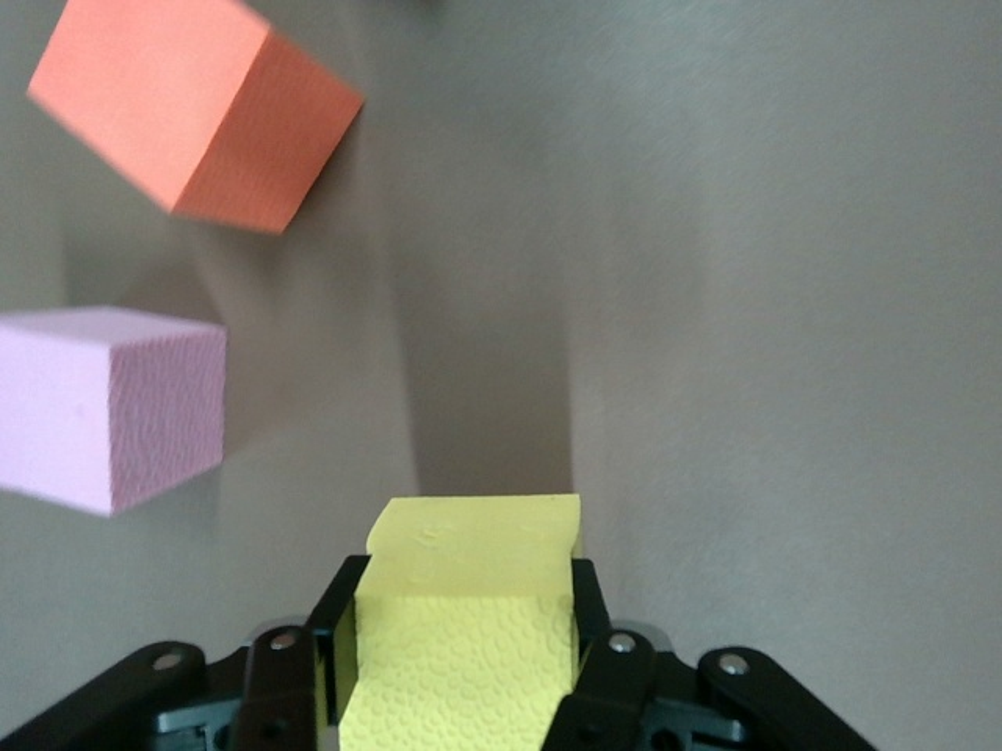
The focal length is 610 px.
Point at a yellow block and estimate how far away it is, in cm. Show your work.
Position in the image: (464, 598)
Edges: (357, 620), (573, 625)
Apparent size = √((573 - 357)² + (625 - 620)²) = 216 px
Actual size ≈ 4.7 cm
Distance = focal length · actual size / apparent size = 610 · 4.7 / 216 = 13.3 cm
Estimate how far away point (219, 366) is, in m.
0.251
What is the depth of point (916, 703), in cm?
21.9
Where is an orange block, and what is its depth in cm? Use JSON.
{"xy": [190, 94], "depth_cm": 17.3}
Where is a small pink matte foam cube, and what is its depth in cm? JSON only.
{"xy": [110, 390], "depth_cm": 19.9}
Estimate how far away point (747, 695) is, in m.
0.099
